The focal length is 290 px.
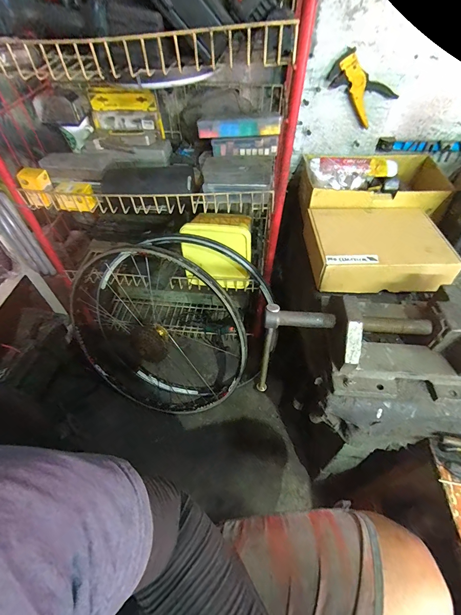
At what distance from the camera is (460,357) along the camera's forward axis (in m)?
0.435

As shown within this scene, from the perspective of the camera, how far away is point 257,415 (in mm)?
1011

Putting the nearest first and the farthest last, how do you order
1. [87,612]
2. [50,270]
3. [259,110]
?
[87,612], [259,110], [50,270]

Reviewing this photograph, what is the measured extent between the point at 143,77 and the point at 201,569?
2.380 ft

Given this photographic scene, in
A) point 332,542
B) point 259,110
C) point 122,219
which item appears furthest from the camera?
point 122,219

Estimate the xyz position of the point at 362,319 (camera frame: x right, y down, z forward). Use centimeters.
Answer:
(20.8, 1.8, 45.8)

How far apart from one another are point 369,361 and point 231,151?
580 mm

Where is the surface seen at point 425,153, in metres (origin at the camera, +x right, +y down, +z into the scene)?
(0.521, -0.411, 0.778)

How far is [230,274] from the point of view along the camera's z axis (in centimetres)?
86.5

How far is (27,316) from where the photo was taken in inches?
35.97

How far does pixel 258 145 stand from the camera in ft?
2.300

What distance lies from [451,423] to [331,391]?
0.196 metres

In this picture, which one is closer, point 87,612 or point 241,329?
point 87,612

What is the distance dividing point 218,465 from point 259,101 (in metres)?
1.076

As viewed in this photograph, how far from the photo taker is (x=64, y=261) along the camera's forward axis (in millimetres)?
1026

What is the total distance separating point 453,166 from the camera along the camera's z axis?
0.817 metres

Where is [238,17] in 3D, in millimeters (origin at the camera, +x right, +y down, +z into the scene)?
(12, -455, 458)

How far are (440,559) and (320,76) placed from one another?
3.673ft

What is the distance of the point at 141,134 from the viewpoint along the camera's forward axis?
0.742 meters

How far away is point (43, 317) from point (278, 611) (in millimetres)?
929

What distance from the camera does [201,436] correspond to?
98.0 centimetres

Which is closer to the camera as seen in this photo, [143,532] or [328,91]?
[143,532]

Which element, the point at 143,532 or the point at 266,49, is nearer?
the point at 143,532
